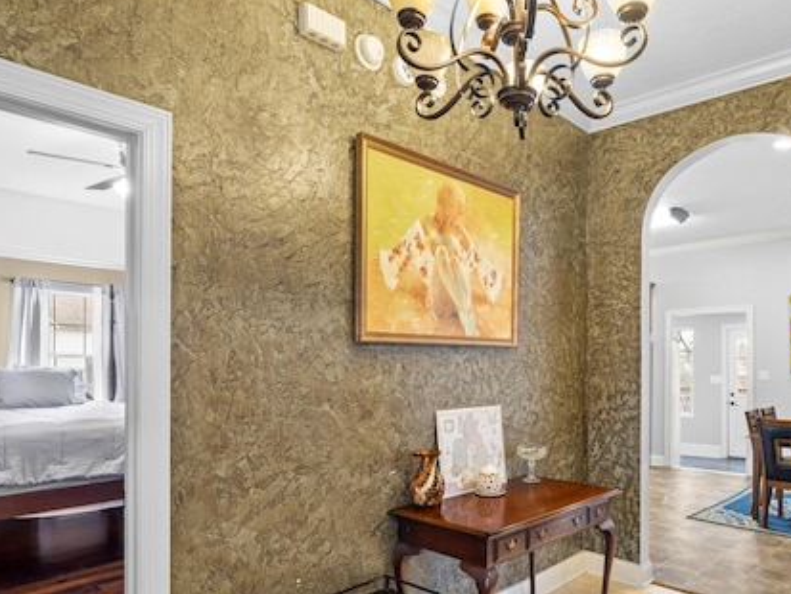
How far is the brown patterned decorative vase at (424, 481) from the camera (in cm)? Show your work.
Edges: (426, 449), (426, 506)
Actual size ~ 25.0 cm
Apparent size = 506 - 449 = 57 px
Focal length ~ 590 px
Depth = focal length * actual size / apparent size = 590 * 25.0 / 57 = 258.8 cm
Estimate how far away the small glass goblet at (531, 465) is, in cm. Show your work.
Edges: (531, 444), (531, 483)
Actual size ~ 20.0 cm
Apparent size = 483 - 444 = 39 px
Depth = focal length * actual size / apparent size = 590 * 20.0 / 39 = 302.6 cm
